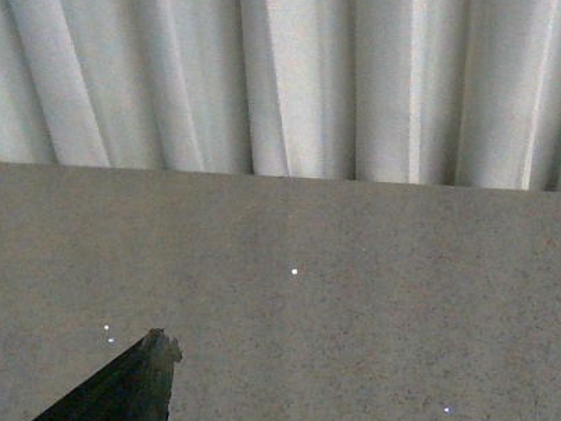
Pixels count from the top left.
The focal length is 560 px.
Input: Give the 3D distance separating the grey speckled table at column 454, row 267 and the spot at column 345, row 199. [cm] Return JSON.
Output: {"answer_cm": 18.3}
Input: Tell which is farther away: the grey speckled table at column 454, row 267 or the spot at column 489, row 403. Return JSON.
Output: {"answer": "grey speckled table at column 454, row 267"}
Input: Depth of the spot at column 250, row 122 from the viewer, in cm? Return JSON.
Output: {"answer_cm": 69.7}
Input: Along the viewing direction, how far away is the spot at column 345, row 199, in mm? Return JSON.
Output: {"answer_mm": 673}
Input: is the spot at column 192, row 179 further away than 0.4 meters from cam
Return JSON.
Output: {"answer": true}
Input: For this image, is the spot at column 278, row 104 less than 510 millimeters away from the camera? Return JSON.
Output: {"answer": false}
